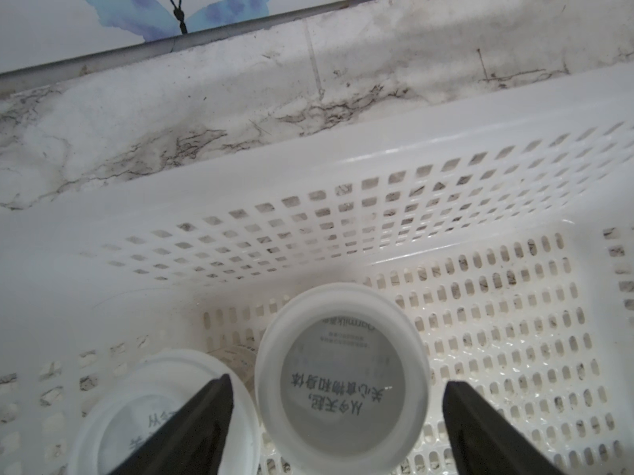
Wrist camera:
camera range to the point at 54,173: 0.22 meters
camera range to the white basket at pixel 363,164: 0.09 meters
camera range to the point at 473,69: 0.19 meters
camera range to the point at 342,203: 0.11 meters
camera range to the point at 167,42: 0.24 meters
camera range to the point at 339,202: 0.11 meters
